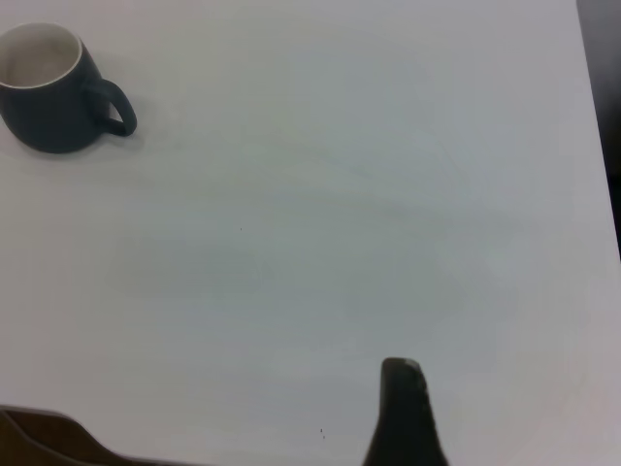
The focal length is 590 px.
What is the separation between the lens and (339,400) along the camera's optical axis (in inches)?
17.95

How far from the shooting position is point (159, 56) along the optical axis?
62.2 centimetres

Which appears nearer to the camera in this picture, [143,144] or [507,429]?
[507,429]

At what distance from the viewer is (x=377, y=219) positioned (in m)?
0.536

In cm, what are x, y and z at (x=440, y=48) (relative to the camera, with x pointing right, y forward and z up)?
(14.6, 64.4, 20.6)

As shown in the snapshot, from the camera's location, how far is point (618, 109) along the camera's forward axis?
91.2cm

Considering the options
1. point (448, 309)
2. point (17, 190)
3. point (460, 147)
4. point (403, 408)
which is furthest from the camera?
point (460, 147)

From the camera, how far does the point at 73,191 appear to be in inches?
21.19

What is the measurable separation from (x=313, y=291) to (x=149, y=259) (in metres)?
0.143

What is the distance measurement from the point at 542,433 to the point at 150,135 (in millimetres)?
429

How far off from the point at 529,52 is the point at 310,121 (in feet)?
0.850

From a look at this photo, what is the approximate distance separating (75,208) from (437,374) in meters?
0.343

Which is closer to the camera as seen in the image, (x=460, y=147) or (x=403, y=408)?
(x=403, y=408)

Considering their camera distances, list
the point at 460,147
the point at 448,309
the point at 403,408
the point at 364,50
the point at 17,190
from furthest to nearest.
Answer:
the point at 364,50, the point at 460,147, the point at 17,190, the point at 448,309, the point at 403,408

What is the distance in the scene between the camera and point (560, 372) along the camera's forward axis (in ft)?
1.554

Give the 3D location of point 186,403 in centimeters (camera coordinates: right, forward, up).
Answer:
(-9.0, 45.1, -12.6)

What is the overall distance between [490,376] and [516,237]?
5.26 inches

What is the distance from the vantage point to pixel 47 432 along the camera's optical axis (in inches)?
17.24

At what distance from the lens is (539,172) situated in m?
0.568

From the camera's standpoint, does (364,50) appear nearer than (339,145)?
No

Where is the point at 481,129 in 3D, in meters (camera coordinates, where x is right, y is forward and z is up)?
(0.176, 0.591, 0.108)

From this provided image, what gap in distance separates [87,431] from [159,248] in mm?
157

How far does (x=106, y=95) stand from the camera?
513 mm
